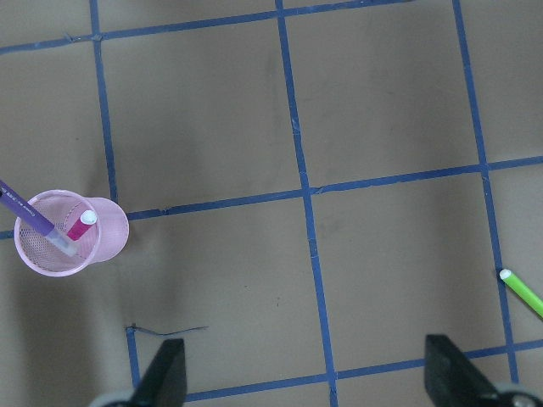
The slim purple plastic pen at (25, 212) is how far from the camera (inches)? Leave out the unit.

13.7

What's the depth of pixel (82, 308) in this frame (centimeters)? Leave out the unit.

50.4

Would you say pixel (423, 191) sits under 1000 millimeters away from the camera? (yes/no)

Yes

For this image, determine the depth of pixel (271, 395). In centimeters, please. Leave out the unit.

50.5

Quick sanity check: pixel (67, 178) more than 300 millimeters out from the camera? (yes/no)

Yes

